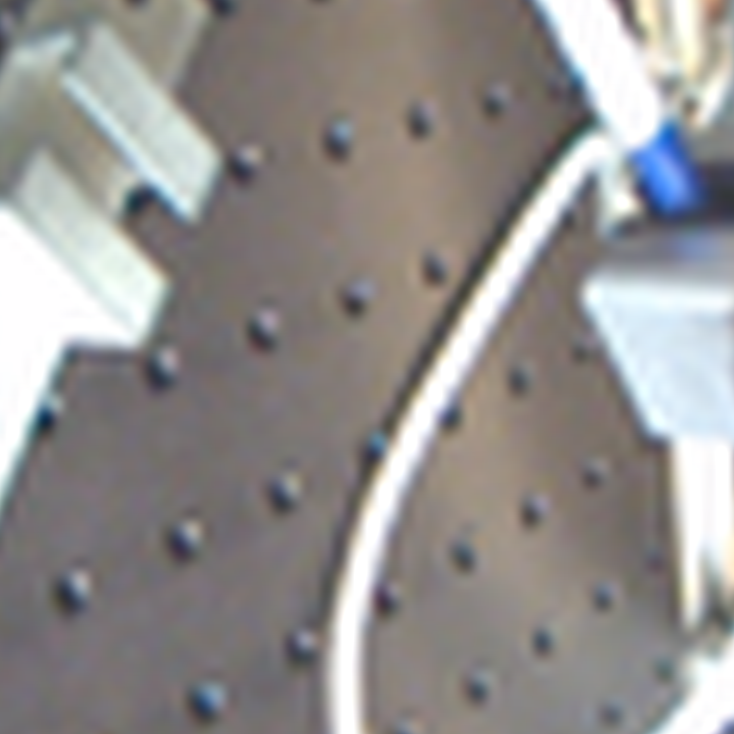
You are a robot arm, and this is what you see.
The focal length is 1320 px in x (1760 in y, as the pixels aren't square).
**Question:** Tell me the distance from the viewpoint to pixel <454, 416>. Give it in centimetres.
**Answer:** approx. 30.1 cm

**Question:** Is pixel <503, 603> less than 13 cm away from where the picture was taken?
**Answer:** no

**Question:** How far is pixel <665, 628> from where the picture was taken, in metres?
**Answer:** approx. 0.361 m

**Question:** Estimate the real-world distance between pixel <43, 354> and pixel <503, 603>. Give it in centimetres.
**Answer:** approx. 13.3 cm

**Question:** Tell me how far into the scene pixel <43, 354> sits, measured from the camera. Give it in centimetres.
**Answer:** approx. 22.3 cm

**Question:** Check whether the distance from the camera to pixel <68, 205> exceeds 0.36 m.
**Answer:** no

